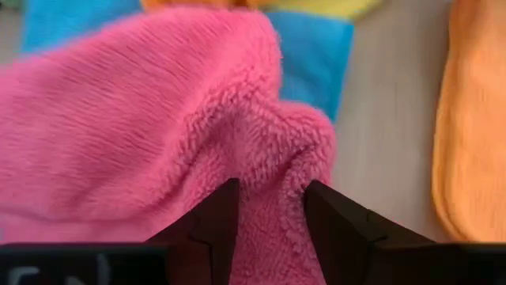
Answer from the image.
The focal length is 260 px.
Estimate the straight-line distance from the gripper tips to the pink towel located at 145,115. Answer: That's about 0.070 meters.
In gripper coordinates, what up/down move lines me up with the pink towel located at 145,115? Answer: It's 0.026 meters up in the gripper's frame.
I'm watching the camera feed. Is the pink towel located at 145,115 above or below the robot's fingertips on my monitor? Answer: In the image, the pink towel located at 145,115 is above the robot's fingertips.
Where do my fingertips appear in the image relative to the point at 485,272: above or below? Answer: In the image, the fingertips are above the point at 485,272.
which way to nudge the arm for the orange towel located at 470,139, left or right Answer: The orange towel located at 470,139? right.
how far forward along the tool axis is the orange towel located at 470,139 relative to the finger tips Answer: About 0.028 meters.
